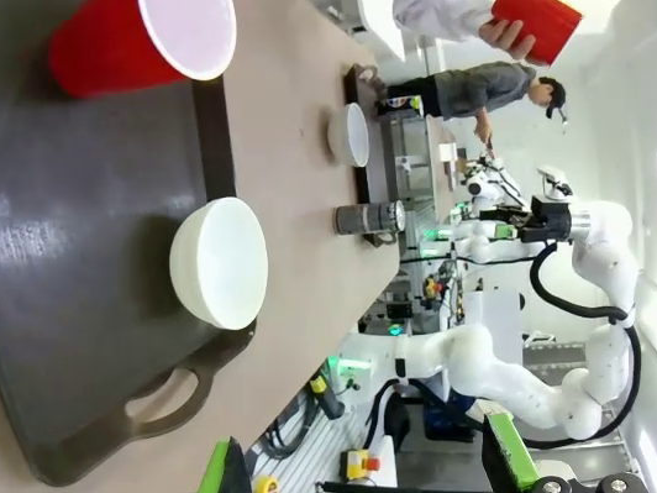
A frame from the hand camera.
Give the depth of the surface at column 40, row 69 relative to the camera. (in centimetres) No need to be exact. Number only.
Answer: 25
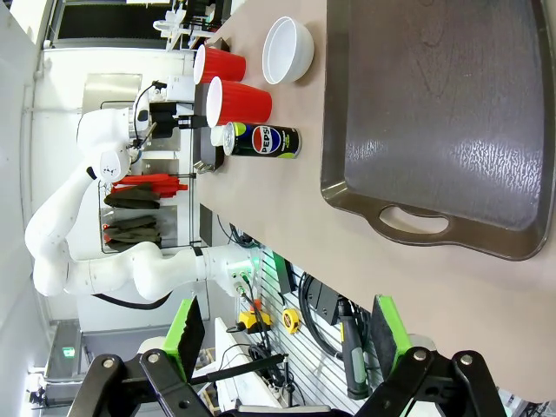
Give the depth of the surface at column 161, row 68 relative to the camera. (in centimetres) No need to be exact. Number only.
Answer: 354
